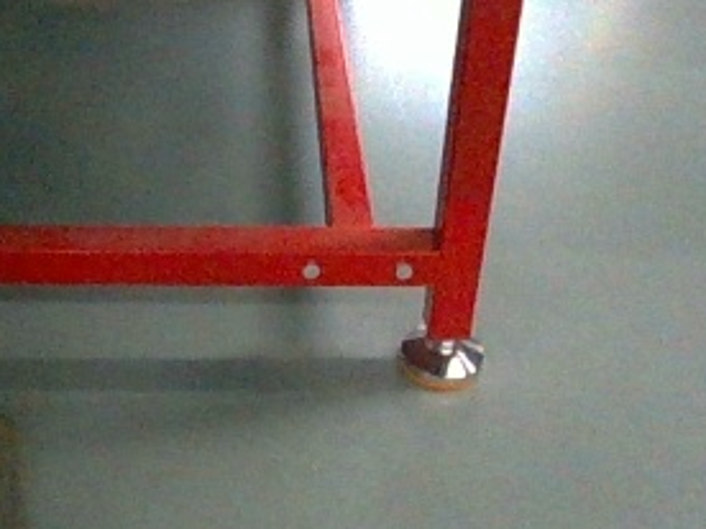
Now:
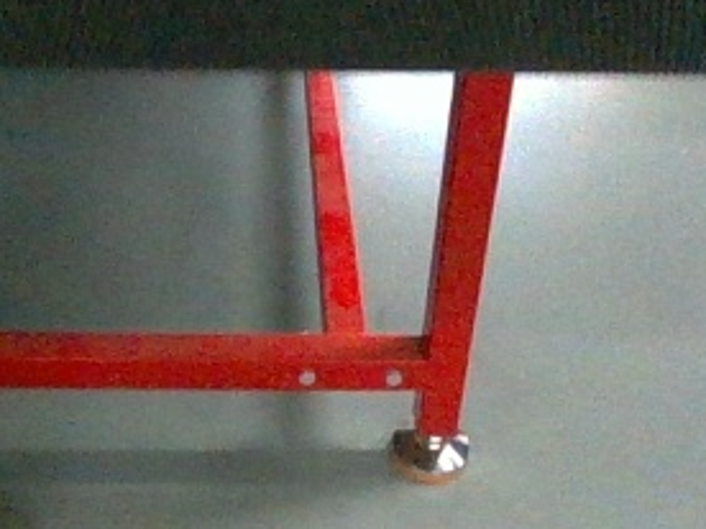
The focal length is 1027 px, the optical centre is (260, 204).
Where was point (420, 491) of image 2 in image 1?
[431, 399]
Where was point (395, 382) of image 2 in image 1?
[404, 276]
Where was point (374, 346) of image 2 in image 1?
[382, 238]
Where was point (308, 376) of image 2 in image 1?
[311, 270]
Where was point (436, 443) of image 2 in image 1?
[448, 348]
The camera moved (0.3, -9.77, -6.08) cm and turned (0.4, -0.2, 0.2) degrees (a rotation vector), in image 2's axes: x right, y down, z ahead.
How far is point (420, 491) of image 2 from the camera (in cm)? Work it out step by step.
Same point in image 1: (431, 399)
Lens distortion: small
Without the rotation = (431, 399) rotated by (-0.4, 0.2, -0.2) degrees = (436, 406)
Disparity in y = 406 − 491 = -85 px
Pixels from centre = 406 − 204 = 202 px
Depth = (focal length × move down − pixels from centre × move ahead) / disparity = (1027 × (-9.77) − 202 × (-6.08)) / (-85) = (-10033.79 − (-1228.16)) / (-85) = -8805.63 / (-85) = 103.6 cm
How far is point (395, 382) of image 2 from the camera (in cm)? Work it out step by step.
Same point in image 1: (404, 276)
Lens distortion: small
Without the rotation = (404, 276) rotated by (-0.4, 0.2, -0.2) degrees = (408, 283)
Disparity in y = 283 − 382 = -99 px
Pixels from centre = 283 − 204 = 79 px
Depth = (focal length × move down − pixels from centre × move ahead) / disparity = (1027 × (-9.77) − 79 × (-6.08)) / (-99) = (-10033.79 − (-480.32)) / (-99) = -9553.47 / (-99) = 96.5 cm
